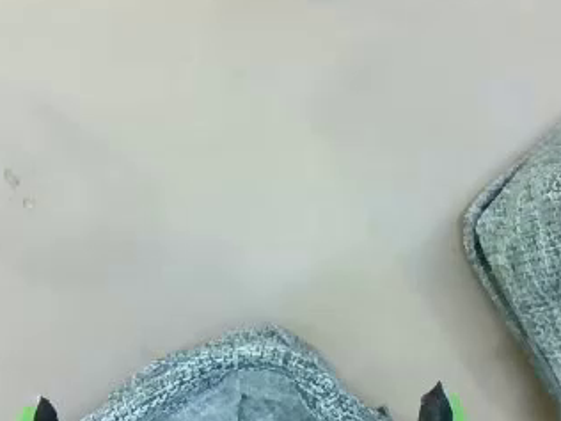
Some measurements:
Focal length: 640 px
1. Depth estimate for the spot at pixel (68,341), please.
approximately 0.240 meters
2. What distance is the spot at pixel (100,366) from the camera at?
approximately 0.238 meters
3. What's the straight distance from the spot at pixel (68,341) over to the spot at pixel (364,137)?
approximately 0.141 meters
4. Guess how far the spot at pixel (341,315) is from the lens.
approximately 0.238 meters
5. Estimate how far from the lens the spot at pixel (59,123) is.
approximately 0.255 meters
